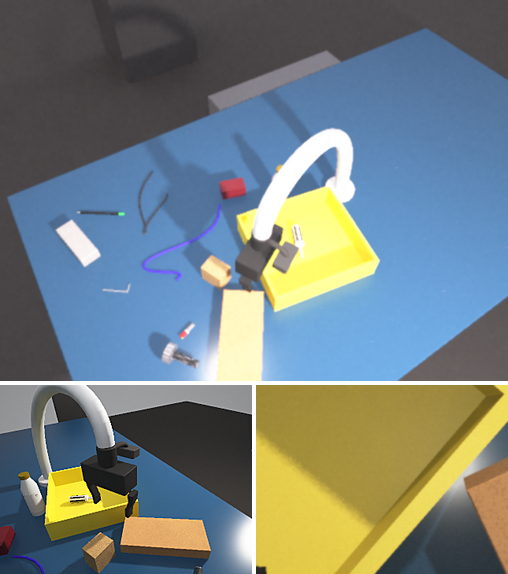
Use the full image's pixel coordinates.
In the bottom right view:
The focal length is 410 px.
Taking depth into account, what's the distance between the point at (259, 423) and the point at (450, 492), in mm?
108
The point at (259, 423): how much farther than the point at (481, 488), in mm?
41
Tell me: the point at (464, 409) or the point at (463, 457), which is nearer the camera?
point at (463, 457)
